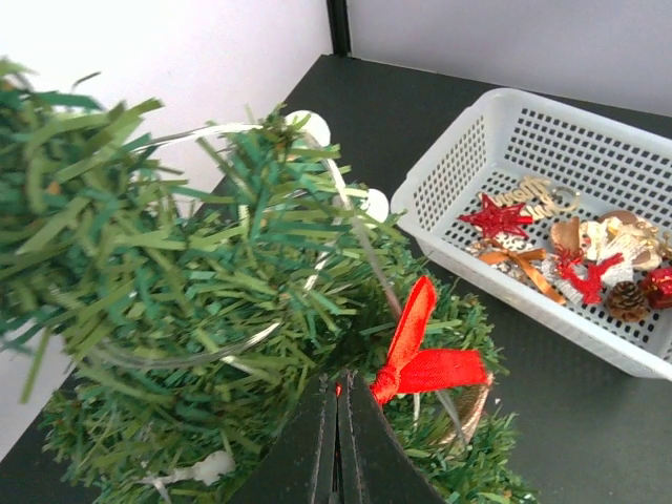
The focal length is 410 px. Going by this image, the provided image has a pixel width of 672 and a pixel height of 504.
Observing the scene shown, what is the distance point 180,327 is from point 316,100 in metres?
0.70

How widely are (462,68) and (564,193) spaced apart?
36.2 cm

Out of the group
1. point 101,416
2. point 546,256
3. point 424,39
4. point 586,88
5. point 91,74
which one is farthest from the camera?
point 424,39

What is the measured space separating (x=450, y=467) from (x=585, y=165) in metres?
0.50

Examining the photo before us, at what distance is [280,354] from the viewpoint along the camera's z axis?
0.385 feet

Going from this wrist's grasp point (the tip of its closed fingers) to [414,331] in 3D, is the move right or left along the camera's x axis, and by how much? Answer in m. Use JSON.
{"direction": "right", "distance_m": 0.020}

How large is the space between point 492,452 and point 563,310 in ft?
0.72

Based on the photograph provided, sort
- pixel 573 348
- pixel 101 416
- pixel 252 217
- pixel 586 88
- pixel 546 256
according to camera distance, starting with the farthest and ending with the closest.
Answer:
pixel 586 88, pixel 546 256, pixel 573 348, pixel 101 416, pixel 252 217

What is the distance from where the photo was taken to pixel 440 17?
71.9cm

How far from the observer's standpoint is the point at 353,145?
0.66 m

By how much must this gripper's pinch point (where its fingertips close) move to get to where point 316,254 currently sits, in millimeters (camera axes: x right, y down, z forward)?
(-7, -33, 19)

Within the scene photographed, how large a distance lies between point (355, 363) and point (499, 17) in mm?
733

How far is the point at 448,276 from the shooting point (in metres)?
0.52

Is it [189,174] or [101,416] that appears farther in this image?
[189,174]

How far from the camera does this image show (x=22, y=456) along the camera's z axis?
46.5cm

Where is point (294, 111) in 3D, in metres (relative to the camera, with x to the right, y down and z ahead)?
(-0.077, -0.249, 0.720)

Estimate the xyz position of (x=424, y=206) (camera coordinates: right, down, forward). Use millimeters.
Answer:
(105, -59, 506)

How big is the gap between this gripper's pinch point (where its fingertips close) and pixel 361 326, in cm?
4.5

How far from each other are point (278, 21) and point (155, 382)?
68.6 centimetres

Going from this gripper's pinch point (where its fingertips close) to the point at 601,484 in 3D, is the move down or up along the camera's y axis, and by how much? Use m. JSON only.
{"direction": "down", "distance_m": 0.185}

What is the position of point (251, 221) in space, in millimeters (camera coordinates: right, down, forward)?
(-21, -8, 101)

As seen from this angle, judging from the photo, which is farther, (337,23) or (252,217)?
(337,23)

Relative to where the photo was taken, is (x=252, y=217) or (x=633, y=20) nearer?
(x=252, y=217)

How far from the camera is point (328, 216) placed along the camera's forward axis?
108 millimetres

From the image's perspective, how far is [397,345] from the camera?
11.4 centimetres

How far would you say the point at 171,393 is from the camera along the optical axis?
0.11m

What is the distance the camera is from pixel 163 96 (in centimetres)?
50.1
